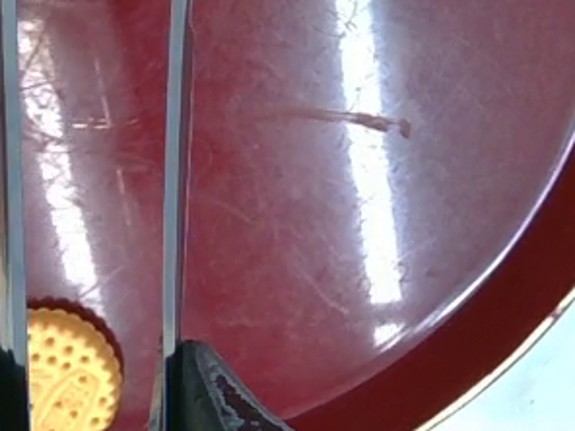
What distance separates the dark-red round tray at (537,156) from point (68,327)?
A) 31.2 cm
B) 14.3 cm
B

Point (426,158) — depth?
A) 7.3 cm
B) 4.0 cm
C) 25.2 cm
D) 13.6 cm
C

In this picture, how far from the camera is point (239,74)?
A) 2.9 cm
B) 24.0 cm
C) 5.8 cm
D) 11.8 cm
B

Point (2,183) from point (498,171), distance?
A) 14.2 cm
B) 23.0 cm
A

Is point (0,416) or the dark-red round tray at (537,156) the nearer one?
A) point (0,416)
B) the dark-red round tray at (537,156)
A

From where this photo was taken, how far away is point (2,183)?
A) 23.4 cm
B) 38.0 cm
A

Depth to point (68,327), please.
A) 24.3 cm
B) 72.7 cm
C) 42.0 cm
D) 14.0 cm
A

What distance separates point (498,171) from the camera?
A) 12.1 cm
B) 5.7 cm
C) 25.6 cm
C

